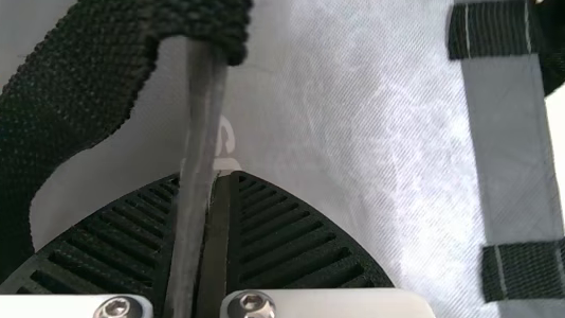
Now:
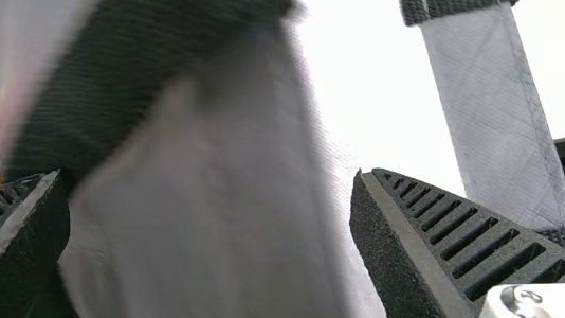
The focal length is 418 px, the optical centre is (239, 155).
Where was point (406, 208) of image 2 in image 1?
on the gripper
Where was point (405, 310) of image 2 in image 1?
on the gripper
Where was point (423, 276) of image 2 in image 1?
on the gripper
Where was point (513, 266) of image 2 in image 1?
on the gripper
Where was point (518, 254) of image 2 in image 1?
on the gripper
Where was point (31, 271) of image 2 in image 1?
on the gripper
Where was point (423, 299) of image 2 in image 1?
on the gripper
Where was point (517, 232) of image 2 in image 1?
on the gripper
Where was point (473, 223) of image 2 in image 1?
on the gripper
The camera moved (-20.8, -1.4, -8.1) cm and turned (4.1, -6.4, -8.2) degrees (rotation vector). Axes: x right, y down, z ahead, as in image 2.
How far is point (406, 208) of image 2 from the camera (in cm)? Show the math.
In image 1: it moves with the camera, so can't triangulate
Estimated depth ≈ 9.4 cm
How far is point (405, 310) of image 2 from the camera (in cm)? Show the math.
In image 1: it moves with the camera, so can't triangulate
Estimated depth ≈ 8.0 cm
